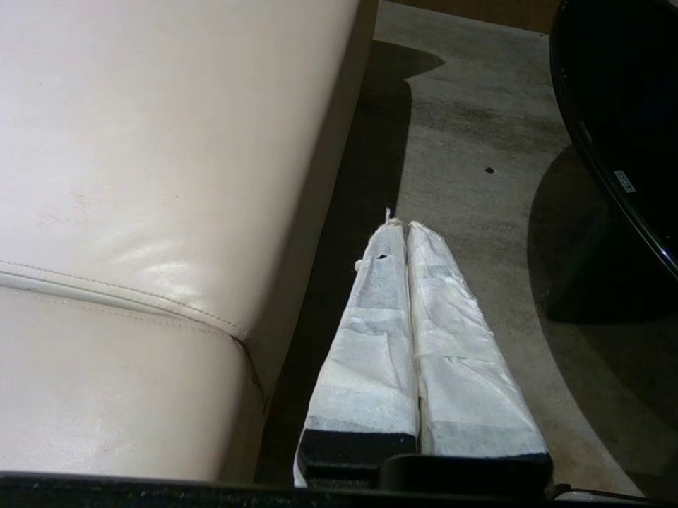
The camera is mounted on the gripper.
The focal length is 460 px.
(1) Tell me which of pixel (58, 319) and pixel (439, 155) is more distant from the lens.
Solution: pixel (439, 155)
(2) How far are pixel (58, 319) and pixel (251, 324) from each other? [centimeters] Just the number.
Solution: 12.5
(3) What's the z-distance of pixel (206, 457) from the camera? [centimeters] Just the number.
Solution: 27.6
